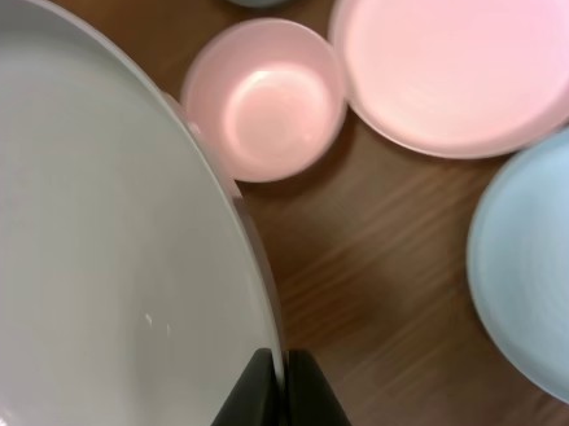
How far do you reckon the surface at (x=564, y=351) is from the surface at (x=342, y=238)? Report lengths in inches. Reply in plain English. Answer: approx 6.4 inches
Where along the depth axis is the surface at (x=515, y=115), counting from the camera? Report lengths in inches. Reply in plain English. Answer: Somewhere near 11.9 inches.
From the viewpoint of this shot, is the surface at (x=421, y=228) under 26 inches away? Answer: Yes.
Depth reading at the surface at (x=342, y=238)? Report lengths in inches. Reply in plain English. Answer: Looks like 12.6 inches.
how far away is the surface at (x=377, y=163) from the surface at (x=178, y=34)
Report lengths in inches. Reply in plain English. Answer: It comes to 8.4 inches.
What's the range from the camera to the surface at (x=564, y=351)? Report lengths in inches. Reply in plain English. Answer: The depth is 10.8 inches.
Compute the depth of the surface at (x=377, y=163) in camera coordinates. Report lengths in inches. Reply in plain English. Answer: The camera is 12.6 inches from the surface at (x=377, y=163).
